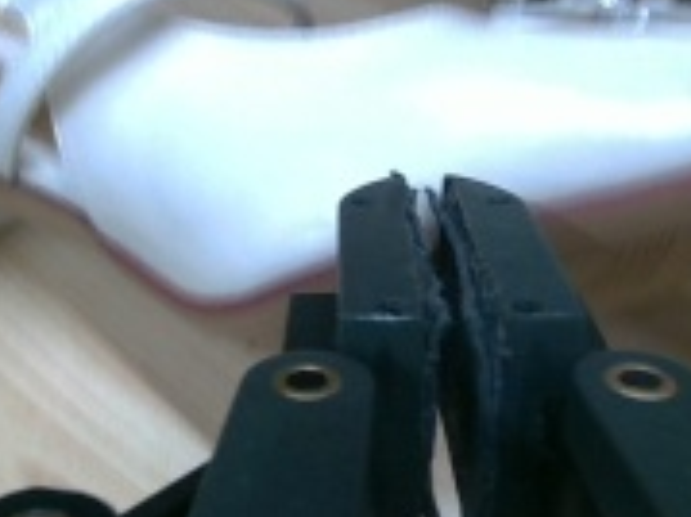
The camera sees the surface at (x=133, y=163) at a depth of 13.6 cm.
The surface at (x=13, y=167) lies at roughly 15.6 cm from the camera.
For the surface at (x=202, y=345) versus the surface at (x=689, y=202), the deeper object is the surface at (x=202, y=345).
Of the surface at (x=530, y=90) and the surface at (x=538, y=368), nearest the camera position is the surface at (x=538, y=368).
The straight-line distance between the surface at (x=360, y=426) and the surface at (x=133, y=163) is 8.4 cm.
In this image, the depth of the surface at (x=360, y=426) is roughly 6.5 cm.
